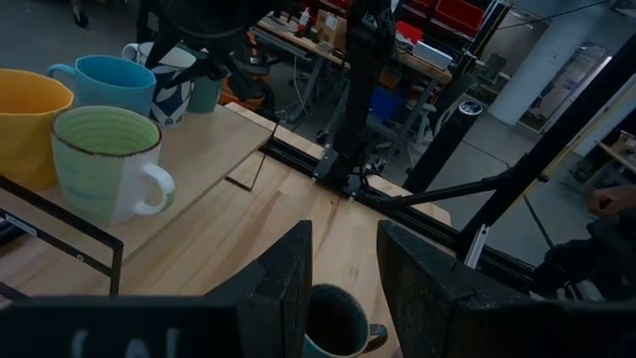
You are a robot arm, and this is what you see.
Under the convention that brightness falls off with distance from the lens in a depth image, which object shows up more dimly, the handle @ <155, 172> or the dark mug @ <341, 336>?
the dark mug

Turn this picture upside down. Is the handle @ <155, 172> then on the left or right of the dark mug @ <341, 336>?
right

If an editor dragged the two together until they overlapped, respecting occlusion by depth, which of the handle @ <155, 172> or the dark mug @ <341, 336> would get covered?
the dark mug

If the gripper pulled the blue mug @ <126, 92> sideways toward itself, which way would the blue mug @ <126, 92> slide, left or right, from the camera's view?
right

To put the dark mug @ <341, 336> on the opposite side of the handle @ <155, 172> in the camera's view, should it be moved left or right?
left

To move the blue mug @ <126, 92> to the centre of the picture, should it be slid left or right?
right

